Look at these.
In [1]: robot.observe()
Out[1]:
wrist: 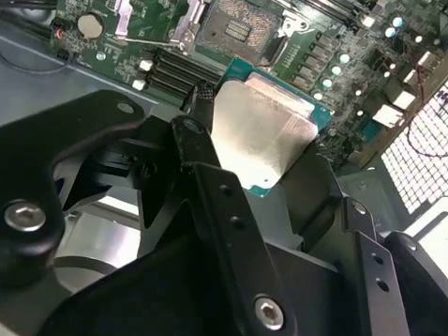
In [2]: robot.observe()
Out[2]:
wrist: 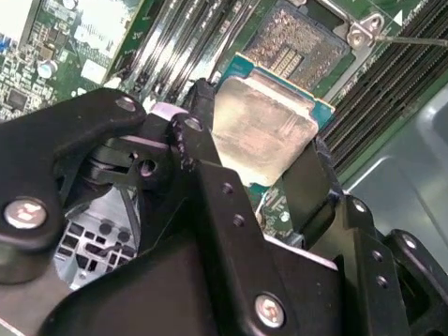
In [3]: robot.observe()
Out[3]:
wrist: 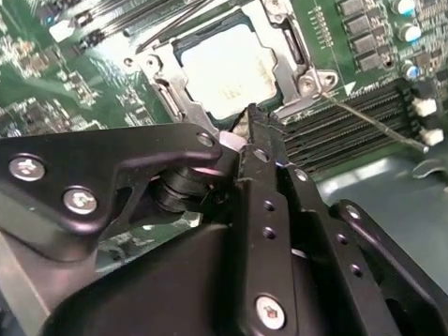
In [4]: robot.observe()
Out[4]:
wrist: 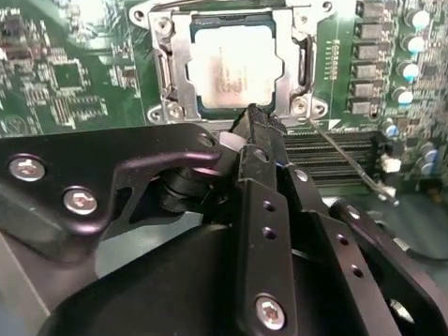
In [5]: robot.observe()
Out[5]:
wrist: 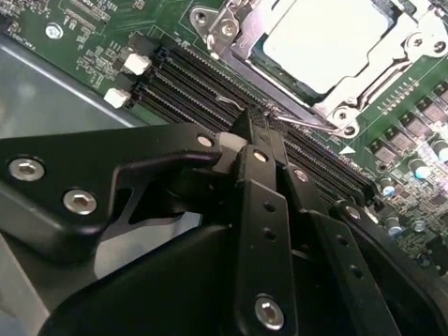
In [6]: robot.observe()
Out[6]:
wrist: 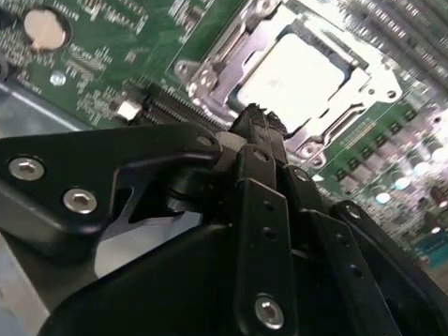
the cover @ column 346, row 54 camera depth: 17.7 cm
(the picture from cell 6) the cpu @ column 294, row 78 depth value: 18.2 cm
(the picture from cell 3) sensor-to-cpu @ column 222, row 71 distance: 19.2 cm
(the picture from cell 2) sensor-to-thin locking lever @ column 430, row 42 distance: 20.1 cm
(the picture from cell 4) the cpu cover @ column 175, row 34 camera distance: 18.3 cm
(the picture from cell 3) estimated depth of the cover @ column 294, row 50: 18.8 cm
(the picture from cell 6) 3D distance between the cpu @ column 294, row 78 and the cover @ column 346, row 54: 2.7 cm
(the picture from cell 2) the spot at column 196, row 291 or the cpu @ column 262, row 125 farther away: The cpu @ column 262, row 125
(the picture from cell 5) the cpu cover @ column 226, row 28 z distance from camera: 16.1 cm
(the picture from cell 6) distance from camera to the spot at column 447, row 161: 21.3 cm
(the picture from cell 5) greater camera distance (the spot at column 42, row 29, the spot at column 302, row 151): The spot at column 302, row 151
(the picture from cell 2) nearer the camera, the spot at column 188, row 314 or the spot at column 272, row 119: The spot at column 188, row 314
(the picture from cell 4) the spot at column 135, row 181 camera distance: 9.2 cm
